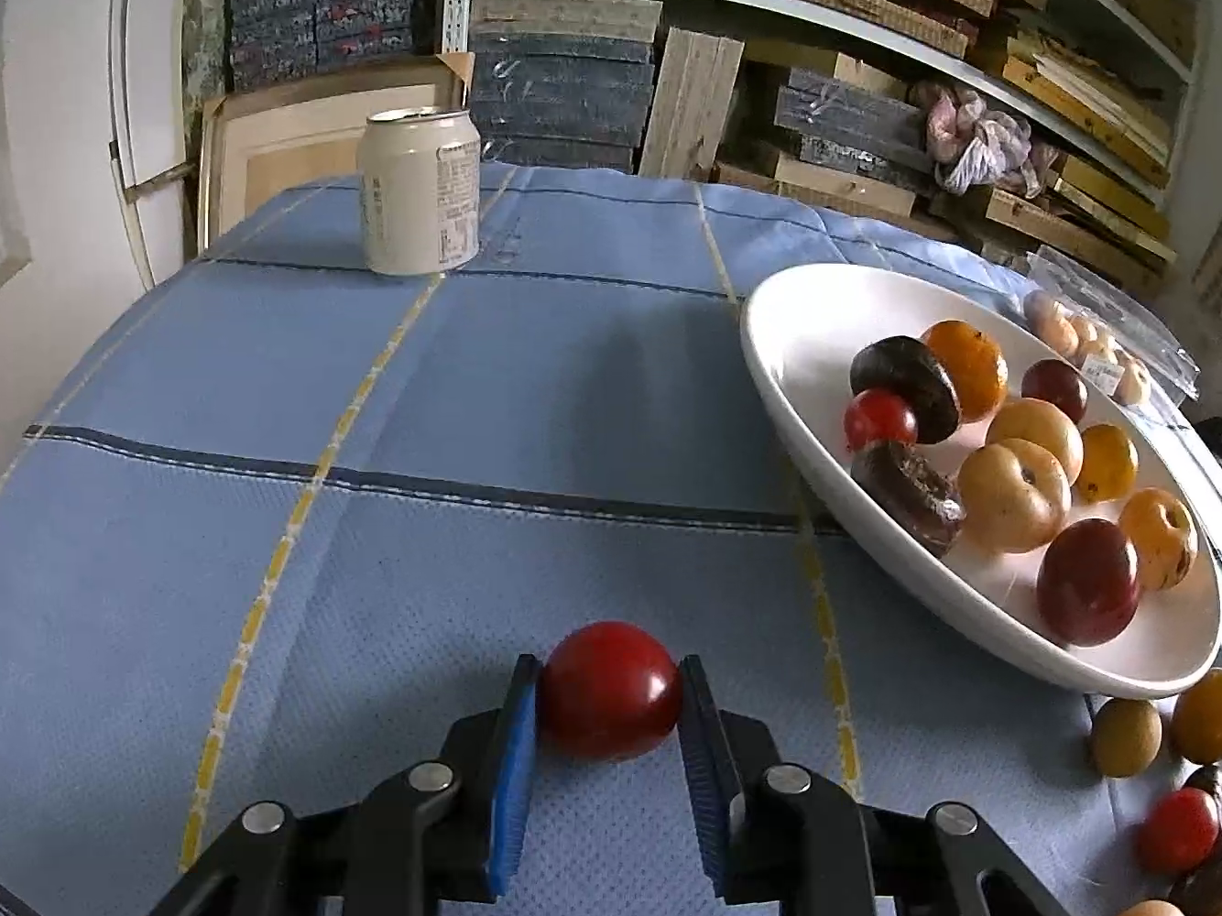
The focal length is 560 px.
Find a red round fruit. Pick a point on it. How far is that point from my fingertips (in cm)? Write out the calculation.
Where the fingertips would meet: at (610, 676), depth ≈ 13.1 cm
Red round fruit: at (609, 701), depth ≈ 10.4 cm
Ahead = object depth - fingertip depth = 10.4 - 13.1 = -2.7 cm
Right of the fingertips ≈ 0.0 cm
Down from the fingertips ≈ -0.2 cm
Straight-line distance = √(ahead² + right² + down²) = √((-2.7)² + 0.0² + (-0.2)²) = 2.7 cm
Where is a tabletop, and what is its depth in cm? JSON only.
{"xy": [425, 419], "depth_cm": 18.6}
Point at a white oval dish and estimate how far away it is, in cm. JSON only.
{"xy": [801, 345], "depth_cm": 21.9}
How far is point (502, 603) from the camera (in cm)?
14.3
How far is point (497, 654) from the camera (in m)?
0.134
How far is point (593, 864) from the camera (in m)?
0.104
